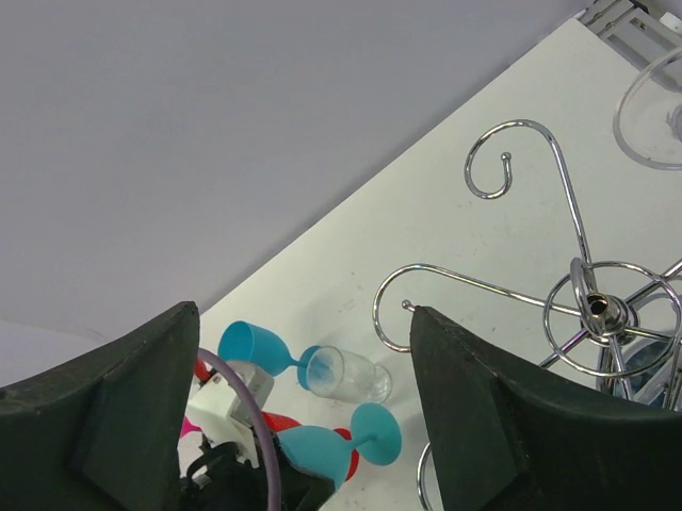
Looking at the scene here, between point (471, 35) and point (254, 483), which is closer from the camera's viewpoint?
point (254, 483)

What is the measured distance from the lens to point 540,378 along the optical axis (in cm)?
8.9

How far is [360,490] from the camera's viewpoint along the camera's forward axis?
0.637 m

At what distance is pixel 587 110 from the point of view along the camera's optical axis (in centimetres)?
62.2

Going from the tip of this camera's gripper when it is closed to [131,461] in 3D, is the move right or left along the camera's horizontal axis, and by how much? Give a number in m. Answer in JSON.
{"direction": "left", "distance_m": 0.030}

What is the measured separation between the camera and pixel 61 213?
2.419 feet

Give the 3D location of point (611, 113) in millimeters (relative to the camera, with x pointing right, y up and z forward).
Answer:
(341, 180, 602)

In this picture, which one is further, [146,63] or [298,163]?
[298,163]

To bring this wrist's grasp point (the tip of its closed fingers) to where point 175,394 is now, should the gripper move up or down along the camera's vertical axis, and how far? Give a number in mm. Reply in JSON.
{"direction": "down", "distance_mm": 19}

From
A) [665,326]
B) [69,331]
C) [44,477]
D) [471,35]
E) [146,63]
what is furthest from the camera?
[69,331]

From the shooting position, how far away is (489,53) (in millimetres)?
717

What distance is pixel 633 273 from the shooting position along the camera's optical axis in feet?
1.706

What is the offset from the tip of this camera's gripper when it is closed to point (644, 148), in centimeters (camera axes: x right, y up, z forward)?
(15.6, 6.9, 7.7)

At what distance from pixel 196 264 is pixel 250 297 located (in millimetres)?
131

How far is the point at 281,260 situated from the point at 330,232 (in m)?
0.133

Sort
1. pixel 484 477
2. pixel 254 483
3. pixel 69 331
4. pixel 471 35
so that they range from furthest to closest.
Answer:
pixel 69 331 > pixel 471 35 > pixel 254 483 > pixel 484 477

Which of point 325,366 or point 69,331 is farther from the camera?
point 69,331

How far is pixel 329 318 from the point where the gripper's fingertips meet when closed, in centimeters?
65.0

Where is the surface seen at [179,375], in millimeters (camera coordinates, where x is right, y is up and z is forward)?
(-44, -33, 124)

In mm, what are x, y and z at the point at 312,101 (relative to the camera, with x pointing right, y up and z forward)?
(-44, 234, 701)

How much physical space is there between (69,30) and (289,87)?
0.948ft

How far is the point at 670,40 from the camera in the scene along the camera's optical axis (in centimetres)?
60.1

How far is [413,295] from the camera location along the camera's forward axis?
2.289ft

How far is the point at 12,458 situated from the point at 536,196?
0.653 meters

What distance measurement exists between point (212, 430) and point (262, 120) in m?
0.497

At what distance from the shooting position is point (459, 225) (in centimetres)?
69.0

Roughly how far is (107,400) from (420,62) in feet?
2.341
